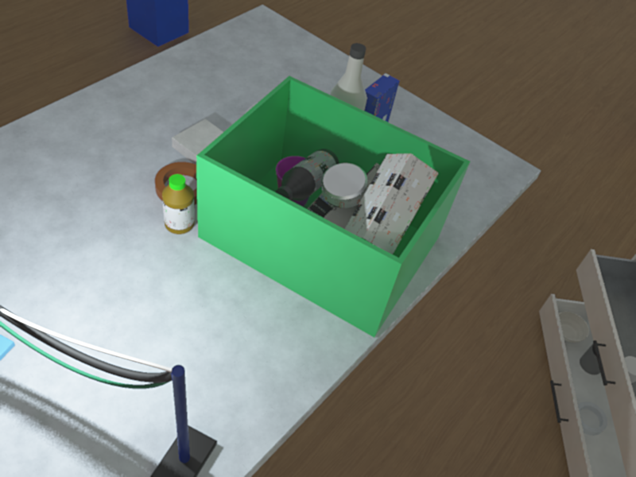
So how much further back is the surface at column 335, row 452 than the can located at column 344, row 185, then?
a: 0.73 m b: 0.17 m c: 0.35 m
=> a: 0.73 m
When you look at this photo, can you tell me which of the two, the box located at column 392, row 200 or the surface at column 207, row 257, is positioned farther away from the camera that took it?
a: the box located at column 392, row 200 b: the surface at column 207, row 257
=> b: the surface at column 207, row 257
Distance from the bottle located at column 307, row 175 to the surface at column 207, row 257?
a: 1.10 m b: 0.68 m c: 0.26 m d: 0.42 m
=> c: 0.26 m
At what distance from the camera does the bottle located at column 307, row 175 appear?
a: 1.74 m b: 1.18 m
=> b: 1.18 m
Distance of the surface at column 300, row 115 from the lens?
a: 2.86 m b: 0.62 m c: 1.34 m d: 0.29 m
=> c: 1.34 m
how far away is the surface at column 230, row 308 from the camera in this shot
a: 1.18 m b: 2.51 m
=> a: 1.18 m
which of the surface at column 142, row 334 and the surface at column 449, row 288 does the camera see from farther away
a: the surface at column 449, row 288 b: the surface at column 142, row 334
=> a: the surface at column 449, row 288
